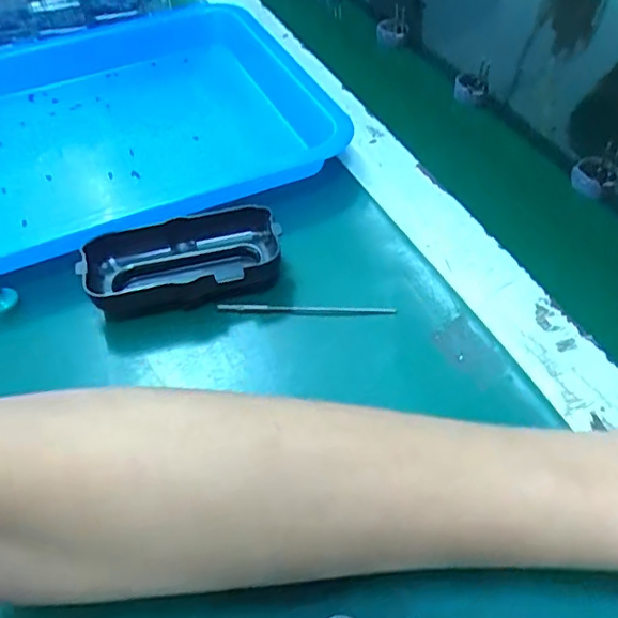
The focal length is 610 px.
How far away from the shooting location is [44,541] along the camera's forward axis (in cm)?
18.3

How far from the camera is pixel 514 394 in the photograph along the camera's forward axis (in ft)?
0.952

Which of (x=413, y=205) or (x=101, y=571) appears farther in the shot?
(x=413, y=205)

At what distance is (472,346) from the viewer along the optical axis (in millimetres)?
311

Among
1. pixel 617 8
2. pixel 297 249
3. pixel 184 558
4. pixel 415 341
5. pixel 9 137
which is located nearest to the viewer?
pixel 184 558

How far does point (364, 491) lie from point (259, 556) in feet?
0.126

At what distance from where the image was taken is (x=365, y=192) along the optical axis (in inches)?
15.77

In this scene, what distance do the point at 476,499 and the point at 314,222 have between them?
9.67 inches

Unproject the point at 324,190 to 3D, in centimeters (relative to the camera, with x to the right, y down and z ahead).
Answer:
(1.1, -8.1, 42.1)

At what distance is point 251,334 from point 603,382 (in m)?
0.185

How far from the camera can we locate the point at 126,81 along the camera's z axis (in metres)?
0.555

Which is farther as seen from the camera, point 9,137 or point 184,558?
point 9,137

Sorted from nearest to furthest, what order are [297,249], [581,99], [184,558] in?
[184,558]
[297,249]
[581,99]

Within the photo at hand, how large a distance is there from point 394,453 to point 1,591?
0.128m

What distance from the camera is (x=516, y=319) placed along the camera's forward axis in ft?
1.084

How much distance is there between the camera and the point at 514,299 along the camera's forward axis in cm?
34.0

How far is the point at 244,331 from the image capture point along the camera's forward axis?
1.137 feet

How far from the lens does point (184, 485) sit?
0.182m

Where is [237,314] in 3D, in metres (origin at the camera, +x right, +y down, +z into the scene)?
(-0.040, 0.003, 0.346)

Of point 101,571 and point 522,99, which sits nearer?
point 101,571

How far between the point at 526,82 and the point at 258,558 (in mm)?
1333

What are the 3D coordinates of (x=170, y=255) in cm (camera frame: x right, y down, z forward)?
(-8.3, -3.2, 36.8)

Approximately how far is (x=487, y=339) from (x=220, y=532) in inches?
7.21
